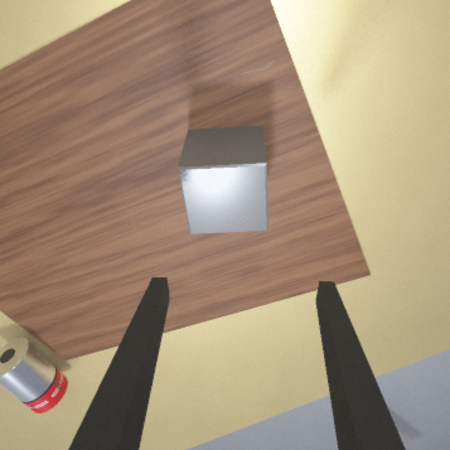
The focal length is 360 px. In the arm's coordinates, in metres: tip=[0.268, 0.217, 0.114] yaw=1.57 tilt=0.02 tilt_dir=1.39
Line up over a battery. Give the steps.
Battery: pixel (28, 375)
Where the gripper would land: (242, 216)
Error right in the picture ≈ -0.169 m
Error up in the picture ≈ -0.174 m
Picture right, in the arm's axes = (cos(yaw), sin(yaw)) = (cos(1.57), sin(1.57)) = (0.001, 1.000)
Picture up, in the arm's axes = (-sin(yaw), cos(yaw)) = (-1.000, 0.001)
Move = error right × picture right + error up × picture up = -0.169 × (0.001, 1.000) + (-0.174) × (-1.000, 0.001) = (0.174, -0.169) m
Target = tip + move = (0.268, 0.217) + (0.174, -0.169) = (0.442, 0.048) m
Length of the move = √(0.174² + (-0.169)²) = 0.243 m
Lined up before the move (within 0.02 m)? 0.243 ≥ 0.02, so no
